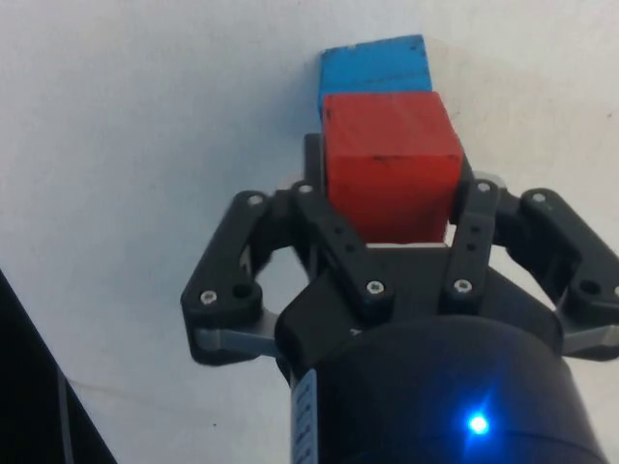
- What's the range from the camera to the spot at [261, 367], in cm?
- ~49.4 centimeters
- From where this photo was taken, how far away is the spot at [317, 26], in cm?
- ~28.4 centimeters
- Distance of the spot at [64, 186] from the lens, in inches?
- ~14.3 inches
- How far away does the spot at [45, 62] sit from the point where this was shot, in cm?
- ~30.5 centimeters
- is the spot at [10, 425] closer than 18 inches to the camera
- no
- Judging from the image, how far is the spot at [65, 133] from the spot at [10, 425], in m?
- ~0.692 meters
